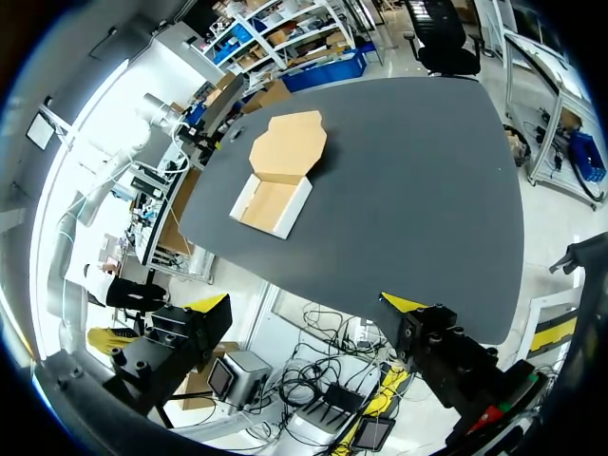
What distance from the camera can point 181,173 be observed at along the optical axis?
136.9 centimetres

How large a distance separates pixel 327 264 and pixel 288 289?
97 mm

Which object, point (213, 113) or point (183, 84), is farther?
point (183, 84)

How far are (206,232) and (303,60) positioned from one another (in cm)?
281.1

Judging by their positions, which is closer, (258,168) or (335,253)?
(335,253)

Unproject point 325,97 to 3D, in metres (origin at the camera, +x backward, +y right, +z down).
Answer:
(-0.607, 0.069, -0.472)

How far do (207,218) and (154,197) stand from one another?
3.550ft

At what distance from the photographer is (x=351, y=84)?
0.571m

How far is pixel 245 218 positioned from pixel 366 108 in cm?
47.1

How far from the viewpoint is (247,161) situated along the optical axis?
2.239 feet

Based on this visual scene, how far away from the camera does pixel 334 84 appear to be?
199.9 cm

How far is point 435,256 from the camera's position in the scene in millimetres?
273

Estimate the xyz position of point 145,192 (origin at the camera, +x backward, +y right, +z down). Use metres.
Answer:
(-1.198, -1.278, -0.288)

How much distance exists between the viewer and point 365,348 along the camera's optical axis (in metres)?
0.863

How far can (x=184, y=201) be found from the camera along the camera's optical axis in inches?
60.76

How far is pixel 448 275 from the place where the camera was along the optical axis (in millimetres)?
249

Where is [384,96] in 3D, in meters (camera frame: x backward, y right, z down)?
(-0.464, 0.231, -0.391)

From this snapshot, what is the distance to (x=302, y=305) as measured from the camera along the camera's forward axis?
1180 mm

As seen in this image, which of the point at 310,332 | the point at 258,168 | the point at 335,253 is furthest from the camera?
the point at 310,332

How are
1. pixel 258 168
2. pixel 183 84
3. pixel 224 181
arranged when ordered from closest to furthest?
pixel 258 168 → pixel 224 181 → pixel 183 84

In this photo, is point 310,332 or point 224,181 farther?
point 310,332

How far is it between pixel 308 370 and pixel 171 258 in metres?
2.136

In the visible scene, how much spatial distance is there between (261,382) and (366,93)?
1.482 meters
